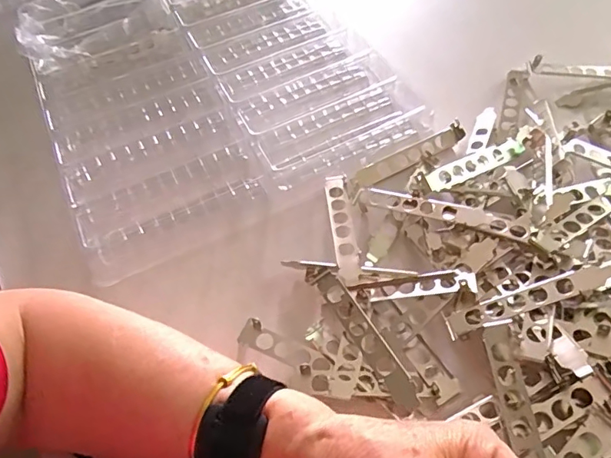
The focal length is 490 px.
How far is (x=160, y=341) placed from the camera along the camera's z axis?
304mm

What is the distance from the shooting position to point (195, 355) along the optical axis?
0.300 m

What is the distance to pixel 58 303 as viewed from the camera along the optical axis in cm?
32.1

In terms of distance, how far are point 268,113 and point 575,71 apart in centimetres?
33.0

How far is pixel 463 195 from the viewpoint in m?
0.415

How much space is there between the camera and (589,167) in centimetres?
41.7

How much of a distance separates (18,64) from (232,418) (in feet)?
1.809

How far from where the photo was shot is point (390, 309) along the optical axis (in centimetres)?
37.6

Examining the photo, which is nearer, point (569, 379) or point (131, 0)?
point (569, 379)

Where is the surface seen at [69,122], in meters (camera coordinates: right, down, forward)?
(-0.248, -0.113, 0.537)

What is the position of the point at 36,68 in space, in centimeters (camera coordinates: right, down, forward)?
(-28.5, -17.1, 54.3)

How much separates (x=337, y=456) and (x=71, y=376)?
6.40 inches

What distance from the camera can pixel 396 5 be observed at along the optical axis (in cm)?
100.9

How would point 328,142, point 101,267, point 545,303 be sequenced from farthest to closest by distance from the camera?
point 328,142 > point 101,267 > point 545,303

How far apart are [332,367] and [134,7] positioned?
19.85 inches

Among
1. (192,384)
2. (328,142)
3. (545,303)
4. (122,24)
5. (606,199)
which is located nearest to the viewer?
(192,384)

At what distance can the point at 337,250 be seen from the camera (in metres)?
0.392

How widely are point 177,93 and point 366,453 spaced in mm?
431

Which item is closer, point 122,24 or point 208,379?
point 208,379

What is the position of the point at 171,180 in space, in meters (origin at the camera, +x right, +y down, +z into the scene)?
(-0.126, -0.046, 0.473)

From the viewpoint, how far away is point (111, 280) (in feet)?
1.386

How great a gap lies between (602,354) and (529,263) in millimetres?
85

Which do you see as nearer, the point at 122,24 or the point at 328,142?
the point at 328,142
